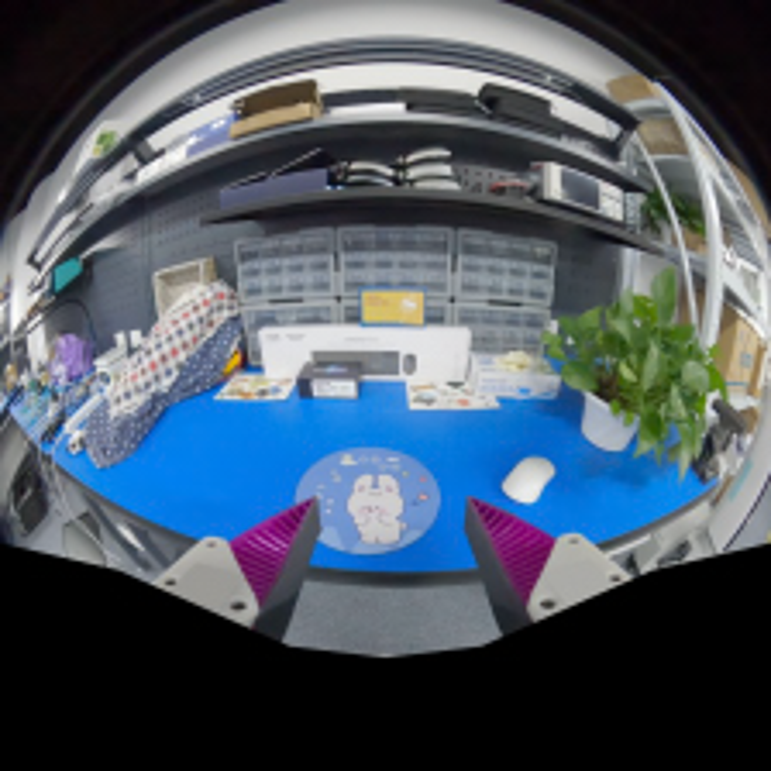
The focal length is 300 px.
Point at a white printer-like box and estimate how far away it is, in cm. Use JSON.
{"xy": [359, 349], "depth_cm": 72.6}
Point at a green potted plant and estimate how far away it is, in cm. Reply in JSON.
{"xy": [641, 359], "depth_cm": 35.2}
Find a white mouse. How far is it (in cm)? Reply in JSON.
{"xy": [528, 480], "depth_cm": 40.0}
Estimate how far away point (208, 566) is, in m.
0.076
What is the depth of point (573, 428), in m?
0.557
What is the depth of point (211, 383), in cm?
71.9
